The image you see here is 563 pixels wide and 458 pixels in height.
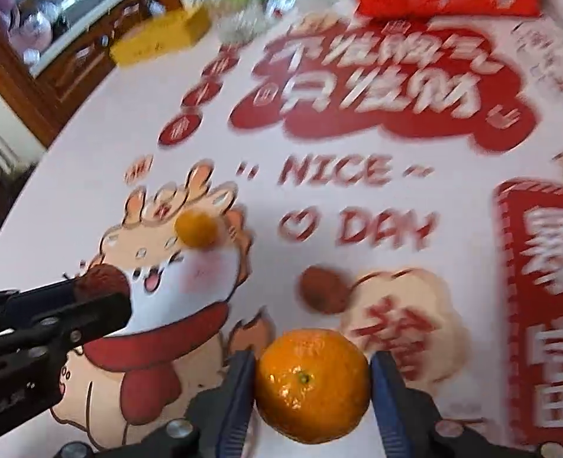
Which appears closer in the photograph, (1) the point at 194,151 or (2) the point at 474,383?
(2) the point at 474,383

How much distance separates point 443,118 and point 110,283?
0.297 metres

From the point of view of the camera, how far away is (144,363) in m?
0.242

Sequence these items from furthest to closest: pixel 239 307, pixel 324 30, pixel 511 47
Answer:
pixel 324 30 > pixel 511 47 > pixel 239 307

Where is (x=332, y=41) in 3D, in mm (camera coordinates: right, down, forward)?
(62, -251, 431)

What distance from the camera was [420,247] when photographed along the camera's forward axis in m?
0.234

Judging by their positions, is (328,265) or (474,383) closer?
(474,383)

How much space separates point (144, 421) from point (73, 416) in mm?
79

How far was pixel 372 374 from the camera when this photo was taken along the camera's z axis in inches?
4.30

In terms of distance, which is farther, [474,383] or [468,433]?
[474,383]

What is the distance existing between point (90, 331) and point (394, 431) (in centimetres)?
12.2

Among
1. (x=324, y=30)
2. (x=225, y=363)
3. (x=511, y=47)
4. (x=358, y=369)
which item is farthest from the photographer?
(x=324, y=30)

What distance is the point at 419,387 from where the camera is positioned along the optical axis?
0.183 m

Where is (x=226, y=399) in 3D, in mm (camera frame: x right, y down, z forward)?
(-15, 45, 88)

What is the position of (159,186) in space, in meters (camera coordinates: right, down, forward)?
(-0.122, -0.045, 0.349)

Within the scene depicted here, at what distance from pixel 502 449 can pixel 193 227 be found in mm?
243

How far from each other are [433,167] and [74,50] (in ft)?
5.018

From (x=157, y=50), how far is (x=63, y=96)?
928 mm

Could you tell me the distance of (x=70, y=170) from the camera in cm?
44.3

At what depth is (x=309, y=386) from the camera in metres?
0.099

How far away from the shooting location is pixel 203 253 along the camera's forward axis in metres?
0.283

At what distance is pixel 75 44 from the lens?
119.5 cm

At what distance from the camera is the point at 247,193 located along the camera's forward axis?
30.6 centimetres
